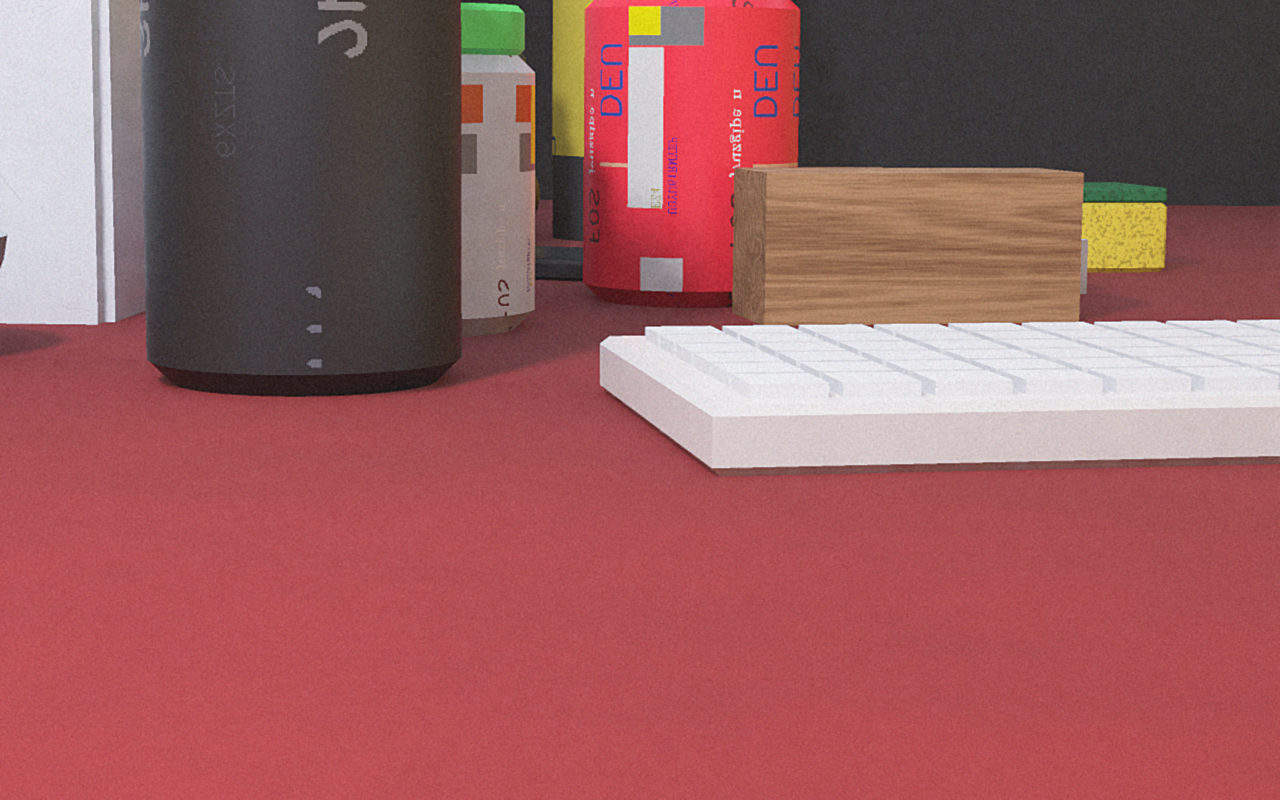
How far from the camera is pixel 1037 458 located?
478mm

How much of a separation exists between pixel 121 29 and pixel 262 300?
219 millimetres

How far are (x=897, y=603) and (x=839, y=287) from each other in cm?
40.9

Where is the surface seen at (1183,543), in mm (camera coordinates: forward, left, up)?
(404, -91, -24)

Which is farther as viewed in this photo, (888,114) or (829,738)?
(888,114)

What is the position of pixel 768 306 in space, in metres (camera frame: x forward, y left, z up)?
(0.756, -0.040, 0.029)

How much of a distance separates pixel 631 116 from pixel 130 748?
0.550m

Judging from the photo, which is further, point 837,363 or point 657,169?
point 657,169

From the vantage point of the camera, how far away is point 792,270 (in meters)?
0.756

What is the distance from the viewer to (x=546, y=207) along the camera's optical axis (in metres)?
1.444

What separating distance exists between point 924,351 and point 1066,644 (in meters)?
0.209

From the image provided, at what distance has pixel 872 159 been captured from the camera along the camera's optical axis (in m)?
1.527

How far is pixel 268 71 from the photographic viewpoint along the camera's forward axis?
56.4 cm

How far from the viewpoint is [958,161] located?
1526 millimetres

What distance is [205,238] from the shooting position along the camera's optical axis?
574 mm

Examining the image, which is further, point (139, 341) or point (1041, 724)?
point (139, 341)

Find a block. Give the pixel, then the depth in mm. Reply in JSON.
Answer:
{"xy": [906, 245], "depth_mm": 762}

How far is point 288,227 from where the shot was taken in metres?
0.569
